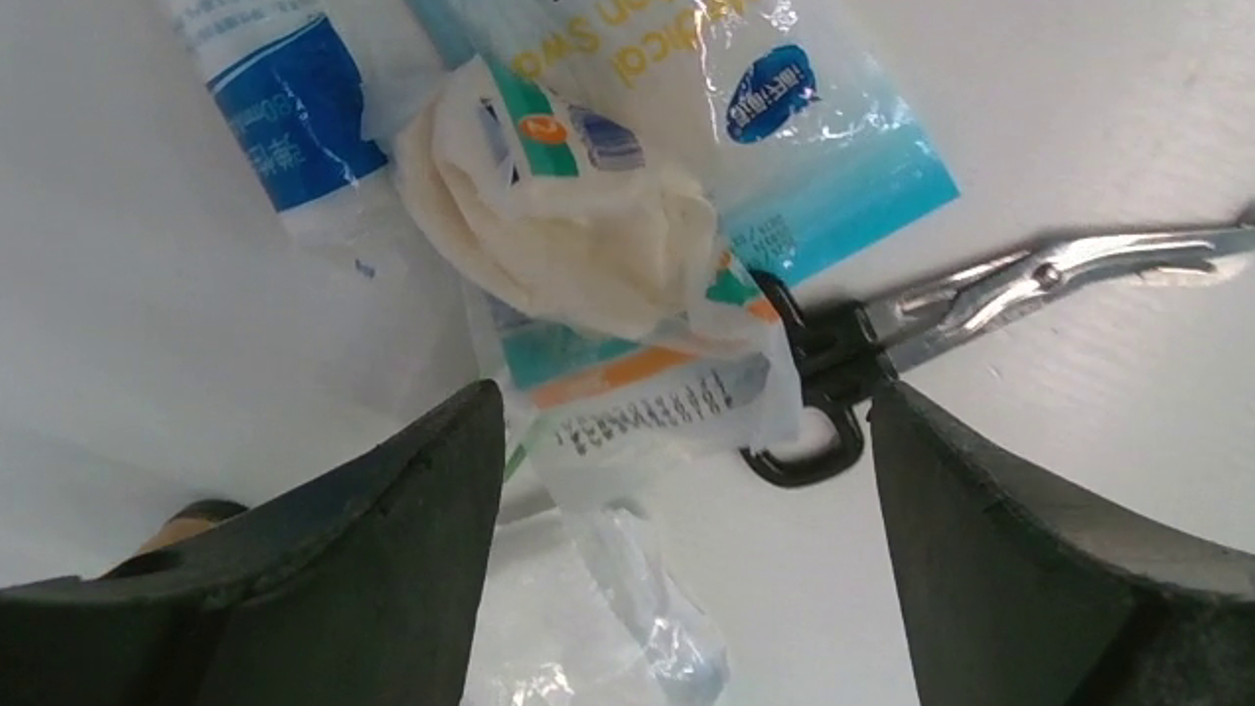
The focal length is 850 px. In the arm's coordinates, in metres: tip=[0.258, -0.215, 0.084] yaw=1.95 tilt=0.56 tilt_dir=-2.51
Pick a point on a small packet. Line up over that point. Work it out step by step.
Small packet: pixel (587, 225)
Spot straight below the gripper: (717, 319)
Offset right in the picture ≈ -0.026 m
Offset up in the picture ≈ 0.022 m
Picture right, in the arm's axes = (cos(yaw), sin(yaw)) = (cos(1.95), sin(1.95)) = (-0.370, 0.929)
Picture up, in the arm's axes = (-sin(yaw), cos(yaw)) = (-0.929, -0.370)
Move = offset right * picture right + offset up * picture up = -0.026 * (-0.370, 0.929) + 0.022 * (-0.929, -0.370) = (-0.011, -0.032) m
Target = tip + move = (0.258, -0.215) + (-0.011, -0.032) = (0.247, -0.247) m
Length of the move = sqrt((-0.011)^2 + (-0.032)^2) = 0.034 m
Lined up before the move (within 0.02 m)? 0.034 >= 0.02, so no
